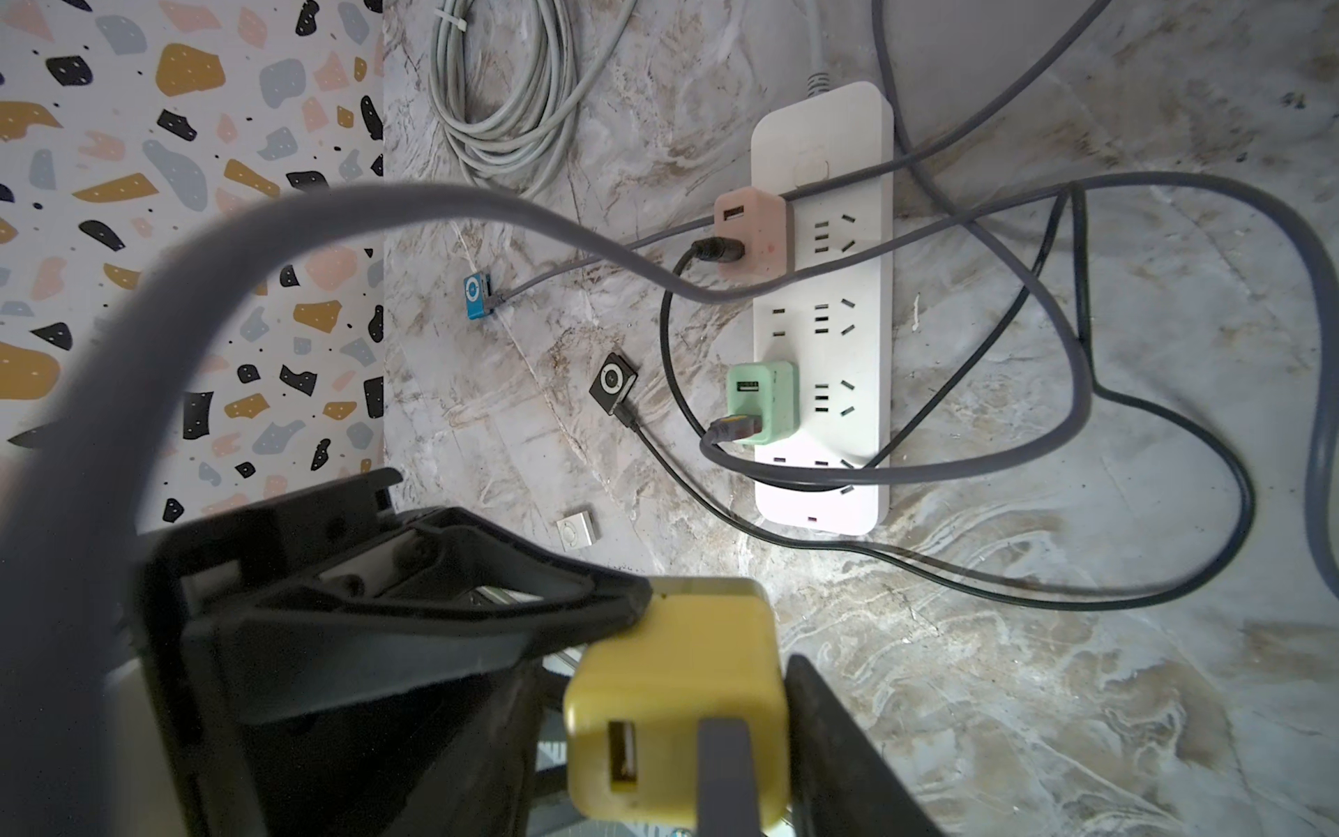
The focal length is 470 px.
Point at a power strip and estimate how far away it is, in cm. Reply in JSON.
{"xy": [825, 321], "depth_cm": 26.4}
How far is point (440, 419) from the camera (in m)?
0.553
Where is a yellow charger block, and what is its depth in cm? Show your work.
Location: (690, 667)
Opposite edges: (564, 703), (785, 701)
Apparent size = √((785 − 564)² + (703 − 701)²) = 221 px
Real size ≈ 4.1 cm
Depth = focal length × real size / apparent size = 470 × 4.1 / 221 = 8.7 cm
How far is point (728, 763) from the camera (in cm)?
7.4
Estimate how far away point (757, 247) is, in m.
0.237
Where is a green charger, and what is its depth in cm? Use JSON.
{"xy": [760, 385], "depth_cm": 24.4}
